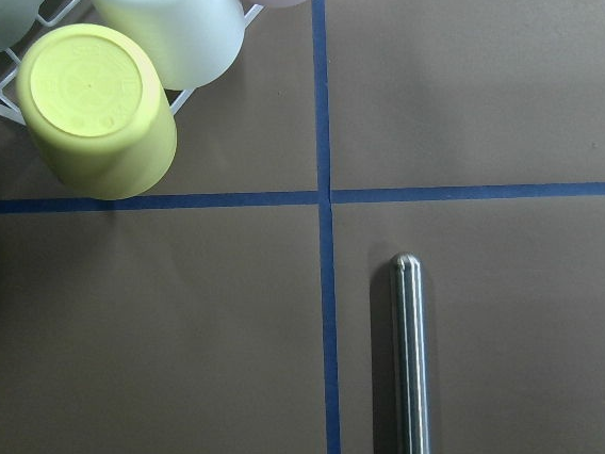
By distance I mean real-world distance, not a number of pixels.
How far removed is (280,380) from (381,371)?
7.4 cm

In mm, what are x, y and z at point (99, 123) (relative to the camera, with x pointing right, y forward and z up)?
(-85, 205, 43)

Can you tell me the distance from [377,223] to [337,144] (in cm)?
6.6

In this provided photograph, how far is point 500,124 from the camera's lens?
37.3 centimetres

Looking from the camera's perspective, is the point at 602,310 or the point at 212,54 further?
the point at 602,310

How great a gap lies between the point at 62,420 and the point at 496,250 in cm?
33.9

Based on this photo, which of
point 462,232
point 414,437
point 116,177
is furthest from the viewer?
point 462,232

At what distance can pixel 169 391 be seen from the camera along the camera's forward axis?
1.172 feet

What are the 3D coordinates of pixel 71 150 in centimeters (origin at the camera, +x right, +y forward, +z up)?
(-9.7, 20.7, 3.2)

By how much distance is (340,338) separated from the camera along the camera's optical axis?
1.195ft

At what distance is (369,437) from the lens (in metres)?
0.364

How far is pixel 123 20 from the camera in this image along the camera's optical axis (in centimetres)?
21.8

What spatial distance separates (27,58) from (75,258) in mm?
187

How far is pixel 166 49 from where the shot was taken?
0.786 ft

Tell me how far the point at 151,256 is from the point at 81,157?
0.509ft

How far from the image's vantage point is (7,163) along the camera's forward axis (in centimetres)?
35.4

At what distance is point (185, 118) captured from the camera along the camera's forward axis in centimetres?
36.1

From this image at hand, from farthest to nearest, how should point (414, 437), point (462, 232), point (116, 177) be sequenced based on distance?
point (462, 232)
point (414, 437)
point (116, 177)

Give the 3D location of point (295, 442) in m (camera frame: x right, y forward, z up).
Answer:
(-0.005, 0.361, -0.156)

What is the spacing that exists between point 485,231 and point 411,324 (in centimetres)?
9.0

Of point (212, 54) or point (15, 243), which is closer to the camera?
point (212, 54)

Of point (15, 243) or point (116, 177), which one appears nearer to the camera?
point (116, 177)

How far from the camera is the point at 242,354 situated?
360mm
